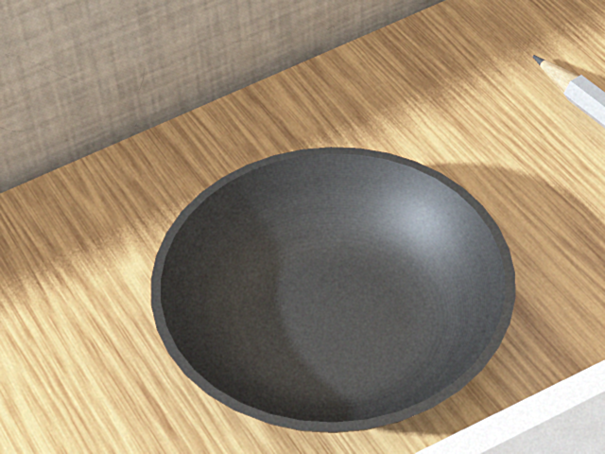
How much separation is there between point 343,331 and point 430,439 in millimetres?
44

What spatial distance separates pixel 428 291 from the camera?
408 mm

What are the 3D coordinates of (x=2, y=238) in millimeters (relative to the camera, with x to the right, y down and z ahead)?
(-99, 4, 436)

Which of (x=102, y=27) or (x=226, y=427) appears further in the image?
(x=102, y=27)

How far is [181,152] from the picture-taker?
0.46 metres

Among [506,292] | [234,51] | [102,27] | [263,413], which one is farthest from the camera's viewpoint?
[234,51]

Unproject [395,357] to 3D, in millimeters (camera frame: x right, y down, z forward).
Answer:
(28, 39, 393)

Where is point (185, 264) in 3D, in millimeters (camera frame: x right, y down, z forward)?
(-36, 11, 402)

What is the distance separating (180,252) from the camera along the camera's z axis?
1.316ft

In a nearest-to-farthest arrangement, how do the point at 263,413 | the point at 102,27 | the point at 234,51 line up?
the point at 263,413 → the point at 102,27 → the point at 234,51

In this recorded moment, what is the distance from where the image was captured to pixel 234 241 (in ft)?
1.36

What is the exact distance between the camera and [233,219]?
416 mm

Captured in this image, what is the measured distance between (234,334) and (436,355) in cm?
6.1

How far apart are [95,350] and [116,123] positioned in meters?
0.10

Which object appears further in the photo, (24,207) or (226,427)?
(24,207)

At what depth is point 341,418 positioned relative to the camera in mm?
370

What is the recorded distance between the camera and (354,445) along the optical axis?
378 mm

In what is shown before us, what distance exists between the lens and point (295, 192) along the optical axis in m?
0.42

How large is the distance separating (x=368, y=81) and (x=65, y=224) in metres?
0.12

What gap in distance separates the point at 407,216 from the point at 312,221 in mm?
31

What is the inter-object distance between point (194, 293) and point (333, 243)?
5.1cm

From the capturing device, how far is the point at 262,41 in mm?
476
